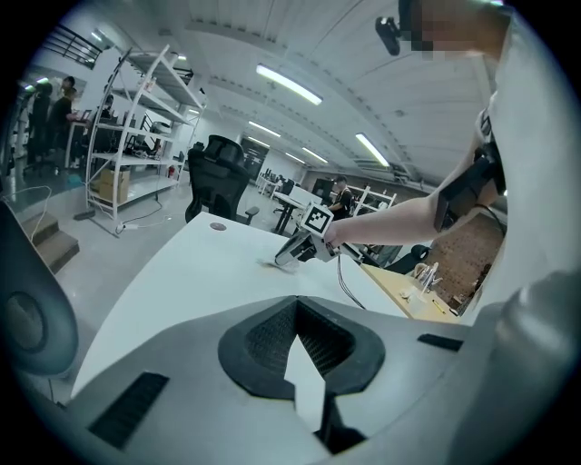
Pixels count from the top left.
From this vantage point, how far off is the surface at (401, 139)?
A: 6.9 feet B: 4.2 feet
A
Looking at this photo, what's the depth of the surface at (329, 153)?
A: 7.3 feet B: 15.7 feet
B
Which sits further from the lens, the surface at (204, 261) or the surface at (255, 159)?
A: the surface at (204, 261) B: the surface at (255, 159)
B
If I'm looking through this camera, how far away is the surface at (301, 265)?
A: 1.5 feet B: 2.5 feet
A
From the camera's point of view, which is nearer: the surface at (207, 116) or the surface at (197, 184)?
A: the surface at (197, 184) B: the surface at (207, 116)
A
